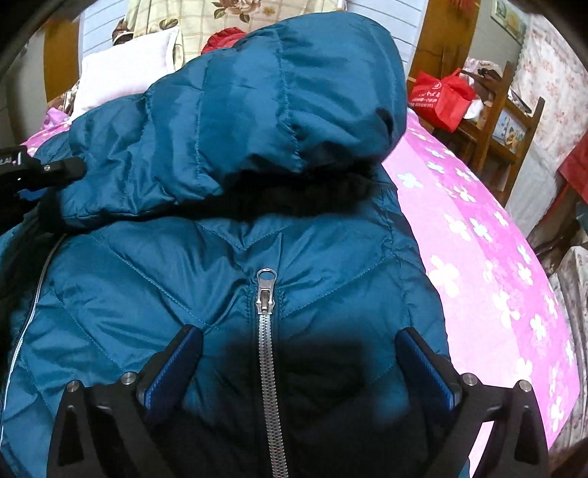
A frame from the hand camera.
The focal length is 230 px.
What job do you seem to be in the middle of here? folding a jacket
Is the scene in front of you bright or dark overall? bright
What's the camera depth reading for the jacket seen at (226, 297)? 4.3 inches.
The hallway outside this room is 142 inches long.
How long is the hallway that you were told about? 142 inches
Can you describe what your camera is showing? A dark teal padded jacket with a silver zipper lies partly folded on a pink floral cover, with gripper fingers in the foreground and a wooden chair holding a red bag behind.
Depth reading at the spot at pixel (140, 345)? 3.2 inches.
